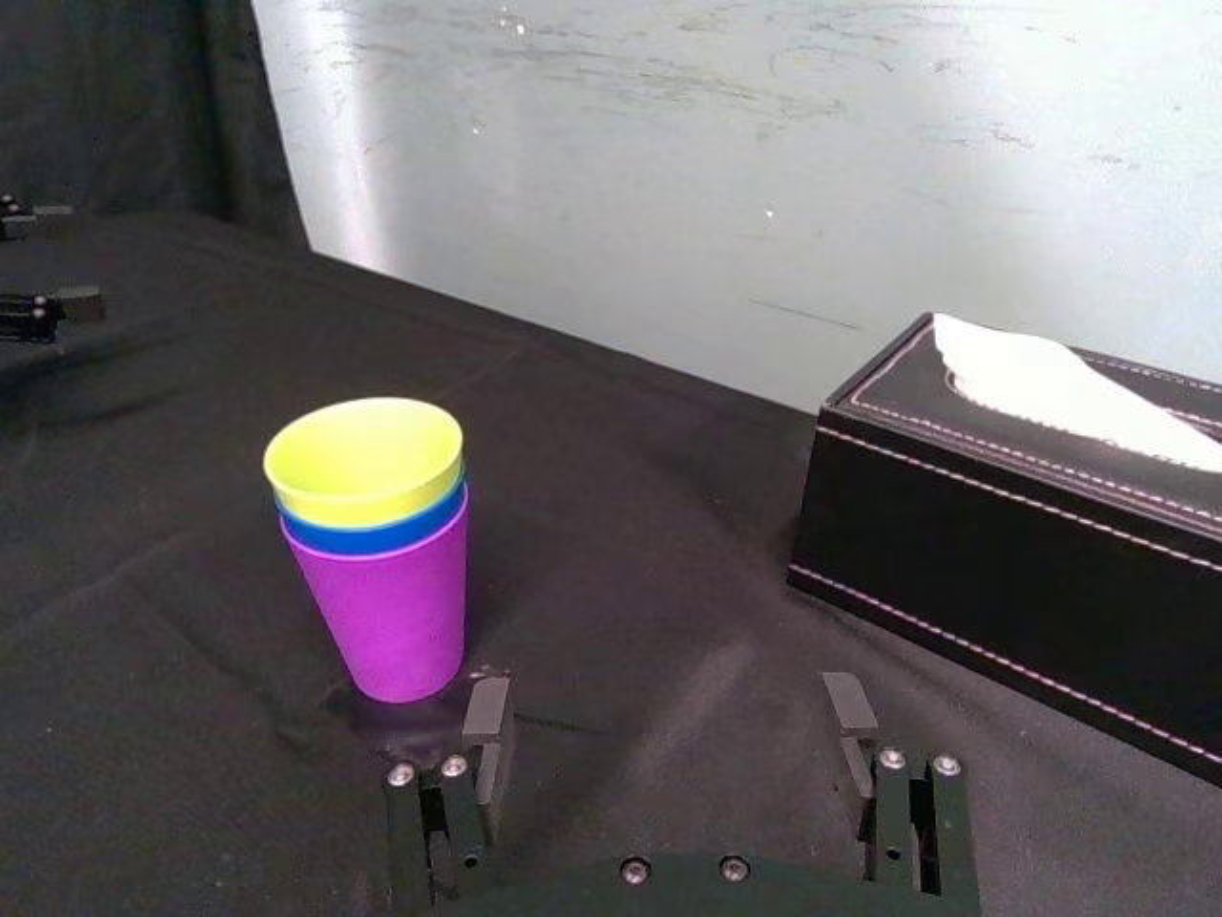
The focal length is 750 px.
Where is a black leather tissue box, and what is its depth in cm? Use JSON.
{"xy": [1051, 558], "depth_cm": 26.6}
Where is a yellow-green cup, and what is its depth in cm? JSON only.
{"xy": [363, 463], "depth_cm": 27.4}
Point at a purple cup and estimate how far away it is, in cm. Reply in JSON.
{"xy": [392, 606], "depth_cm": 25.3}
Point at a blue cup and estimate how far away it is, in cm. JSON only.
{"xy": [409, 530], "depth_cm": 23.8}
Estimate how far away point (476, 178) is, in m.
0.932
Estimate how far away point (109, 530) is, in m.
0.373
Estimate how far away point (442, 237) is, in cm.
101.9
